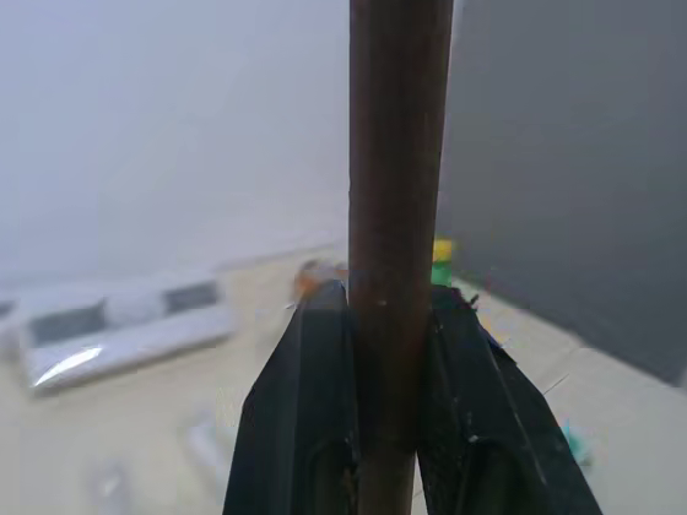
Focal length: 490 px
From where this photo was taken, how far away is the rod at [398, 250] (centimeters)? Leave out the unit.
7.0
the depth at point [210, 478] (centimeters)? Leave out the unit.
34.4
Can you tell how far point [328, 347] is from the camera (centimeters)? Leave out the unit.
7.1
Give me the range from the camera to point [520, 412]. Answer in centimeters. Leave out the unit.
6.3
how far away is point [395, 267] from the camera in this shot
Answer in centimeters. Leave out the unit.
7.1
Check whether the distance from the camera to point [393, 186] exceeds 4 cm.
yes
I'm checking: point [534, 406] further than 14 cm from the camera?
no
